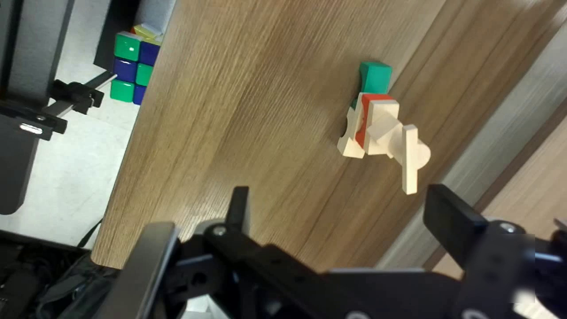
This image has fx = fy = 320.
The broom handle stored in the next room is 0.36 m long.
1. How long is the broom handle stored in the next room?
0.36 m
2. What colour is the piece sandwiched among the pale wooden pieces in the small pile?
It is red-orange.
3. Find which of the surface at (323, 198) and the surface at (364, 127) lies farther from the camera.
surface at (323, 198)
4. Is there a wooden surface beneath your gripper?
Yes, there is a wooden surface below the gripper.
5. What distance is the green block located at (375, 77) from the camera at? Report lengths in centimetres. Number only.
39.3
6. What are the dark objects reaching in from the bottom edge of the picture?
They are the black fingers of my own gripper.
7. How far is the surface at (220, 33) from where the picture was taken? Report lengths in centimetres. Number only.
37.2
